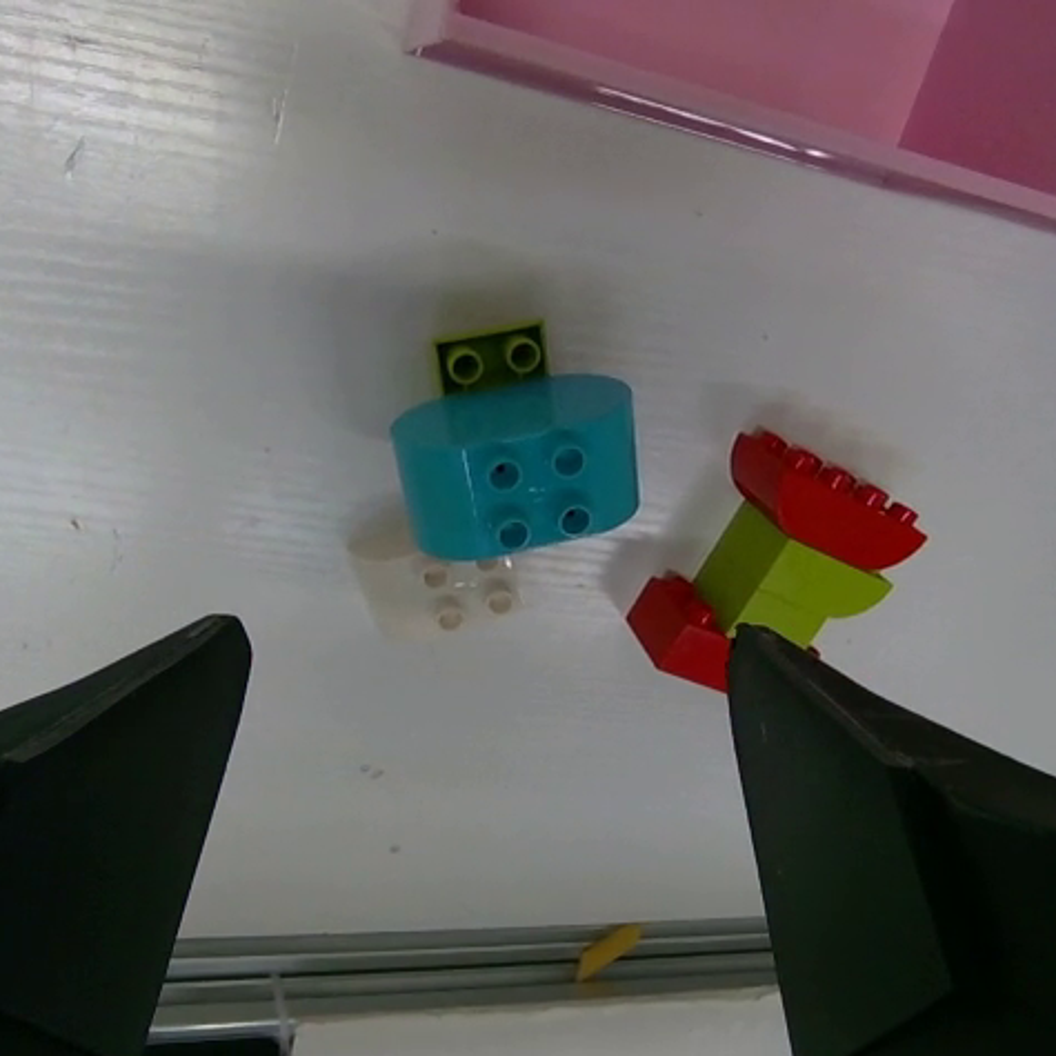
For the log: distance between the small yellow-green brick seen at [492, 359] and the table seen at [490, 845]? It's about 20.0 cm.
The metal rail seen at [467, 959] or the small yellow-green brick seen at [492, 359], which one's closer? Should be the small yellow-green brick.
From the image, estimate how long the small yellow-green brick seen at [492, 359] really is. Best guess, 2.9 cm.
How wide is the small yellow-green brick seen at [492, 359] from the gripper's point of view? That'd be about 1.5 cm.
Need to know the nearer one: the teal brick seen at [516, 467] or the whitish brick seen at [441, 585]. The teal brick is closer to the camera.
